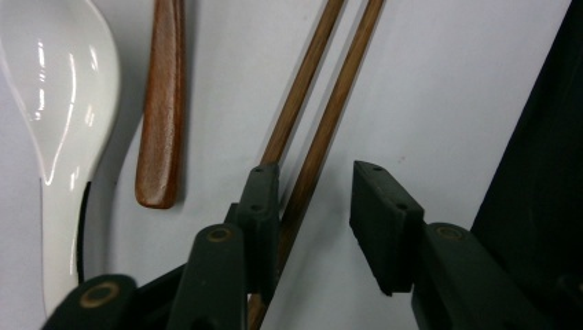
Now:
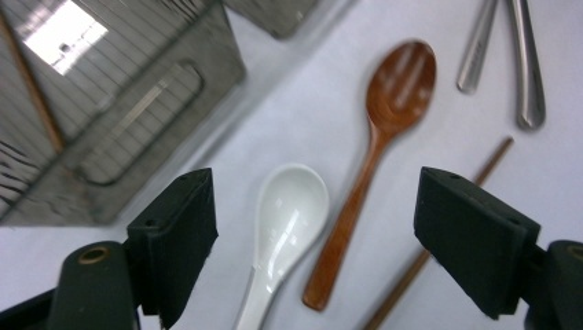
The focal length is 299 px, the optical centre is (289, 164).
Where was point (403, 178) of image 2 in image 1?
out of view
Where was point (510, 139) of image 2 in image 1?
out of view
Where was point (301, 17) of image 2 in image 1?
out of view
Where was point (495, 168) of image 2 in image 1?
out of view
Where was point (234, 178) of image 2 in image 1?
out of view
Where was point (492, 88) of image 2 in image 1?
out of view
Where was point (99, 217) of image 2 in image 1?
out of view
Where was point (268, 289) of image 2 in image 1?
[71, 201]
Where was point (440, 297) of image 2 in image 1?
[346, 130]
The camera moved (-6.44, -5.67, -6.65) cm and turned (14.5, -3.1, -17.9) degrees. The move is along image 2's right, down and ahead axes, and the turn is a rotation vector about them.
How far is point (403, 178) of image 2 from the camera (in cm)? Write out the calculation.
In image 1: out of view, so can't triangulate
Depth: about 19.4 cm
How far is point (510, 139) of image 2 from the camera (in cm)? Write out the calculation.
In image 1: out of view, so can't triangulate
Depth: about 19.6 cm
